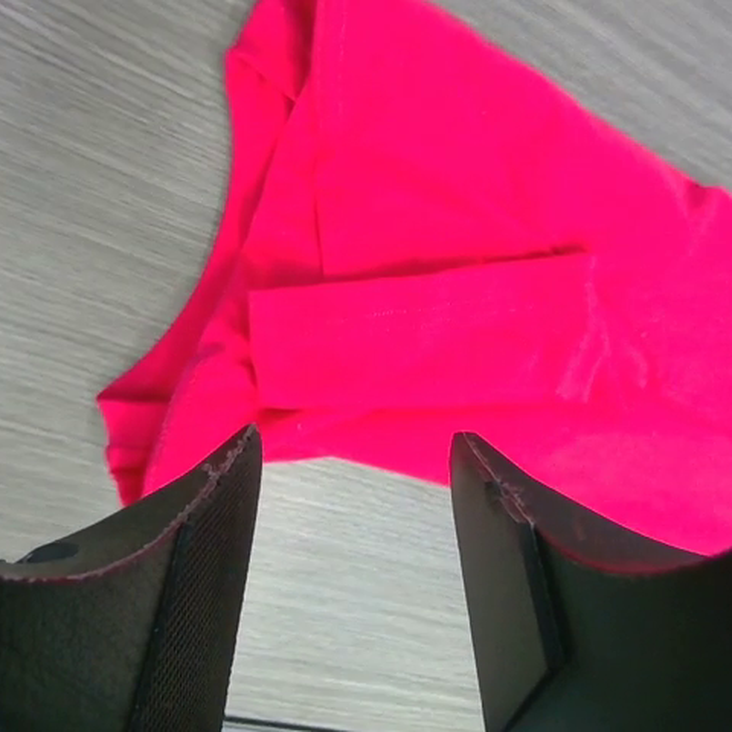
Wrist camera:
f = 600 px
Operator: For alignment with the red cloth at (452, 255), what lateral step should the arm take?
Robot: 4.0 centimetres to the right.
